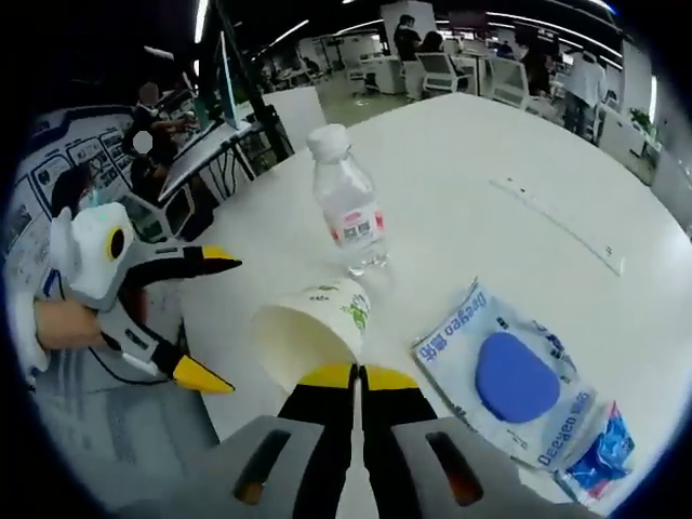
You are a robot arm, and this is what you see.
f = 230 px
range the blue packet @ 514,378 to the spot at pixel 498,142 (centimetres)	51.4
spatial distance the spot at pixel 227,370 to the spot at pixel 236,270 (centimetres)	16.7
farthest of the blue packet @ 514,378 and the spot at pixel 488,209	spot at pixel 488,209
